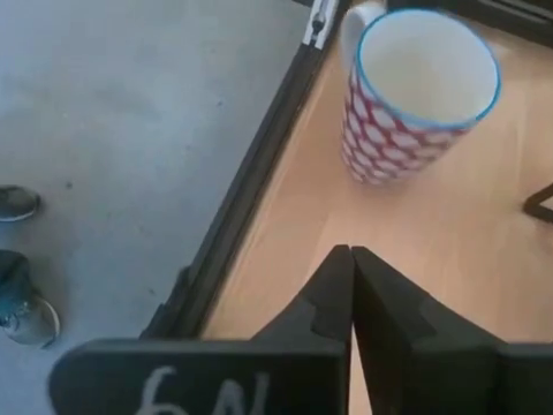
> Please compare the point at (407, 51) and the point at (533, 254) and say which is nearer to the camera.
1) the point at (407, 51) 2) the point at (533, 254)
1)
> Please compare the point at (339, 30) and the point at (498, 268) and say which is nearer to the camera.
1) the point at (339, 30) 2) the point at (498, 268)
2)
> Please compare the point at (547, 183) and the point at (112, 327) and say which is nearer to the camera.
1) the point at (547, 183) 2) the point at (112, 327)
1)
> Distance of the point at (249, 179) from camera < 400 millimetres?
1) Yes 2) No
1)
